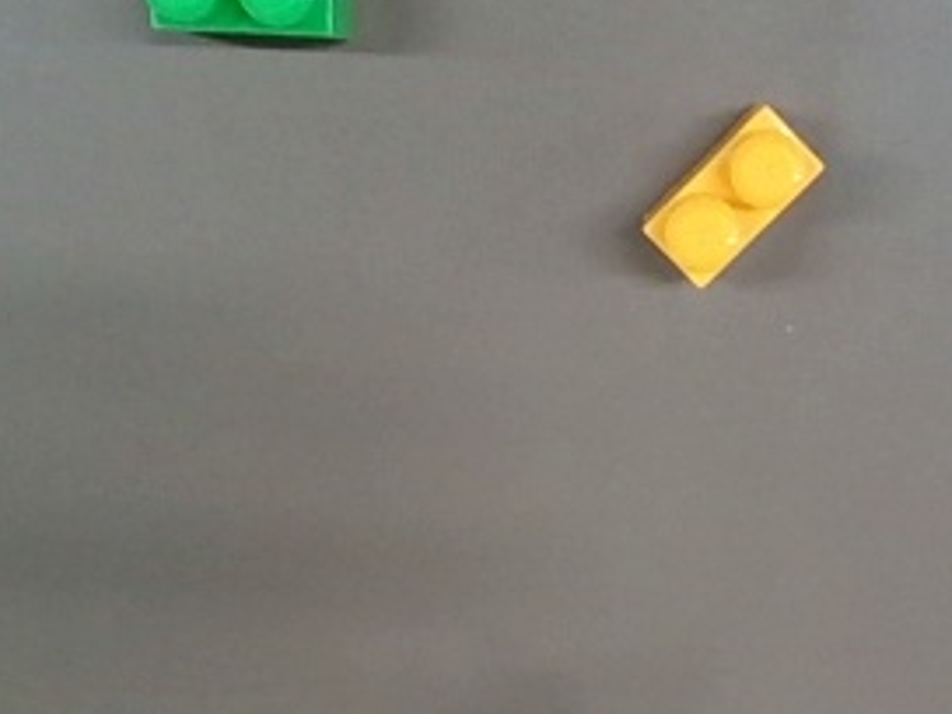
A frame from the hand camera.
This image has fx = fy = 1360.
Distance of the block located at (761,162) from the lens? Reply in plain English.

I'd say 47.8 cm.

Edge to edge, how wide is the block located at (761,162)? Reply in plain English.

Around 3.2 cm, I'd say.

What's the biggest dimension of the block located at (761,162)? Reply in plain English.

I'd put the block located at (761,162) at 6.2 cm.

